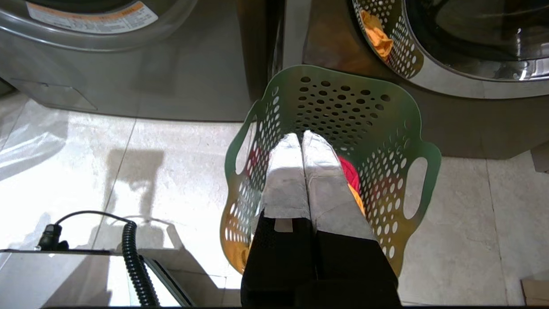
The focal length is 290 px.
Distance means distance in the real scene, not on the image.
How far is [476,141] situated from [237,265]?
657 mm

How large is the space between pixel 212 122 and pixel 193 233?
1.040ft

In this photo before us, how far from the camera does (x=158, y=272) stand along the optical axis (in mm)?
478

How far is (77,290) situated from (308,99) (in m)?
0.531

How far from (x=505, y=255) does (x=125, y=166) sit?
102.3cm

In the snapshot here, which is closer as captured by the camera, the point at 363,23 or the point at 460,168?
the point at 363,23

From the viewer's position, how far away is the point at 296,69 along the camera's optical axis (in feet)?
1.784

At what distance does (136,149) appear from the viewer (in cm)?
81.0

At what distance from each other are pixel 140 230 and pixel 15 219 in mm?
320

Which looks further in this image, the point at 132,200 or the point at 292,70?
the point at 132,200

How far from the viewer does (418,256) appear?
2.343 feet

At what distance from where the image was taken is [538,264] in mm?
708

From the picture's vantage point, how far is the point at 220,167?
2.605 ft

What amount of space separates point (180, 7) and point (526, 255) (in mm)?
975

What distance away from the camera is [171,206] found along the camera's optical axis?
0.751m

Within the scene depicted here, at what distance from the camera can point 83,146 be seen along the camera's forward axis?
0.810 meters

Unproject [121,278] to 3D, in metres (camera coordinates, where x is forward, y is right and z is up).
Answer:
(0.454, -0.242, -0.196)

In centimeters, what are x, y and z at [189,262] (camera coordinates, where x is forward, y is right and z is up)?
(70.1, -20.7, -26.3)

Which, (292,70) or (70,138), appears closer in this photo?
(292,70)

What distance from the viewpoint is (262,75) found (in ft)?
2.144

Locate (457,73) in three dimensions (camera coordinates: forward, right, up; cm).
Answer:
(47.9, 31.0, 13.8)
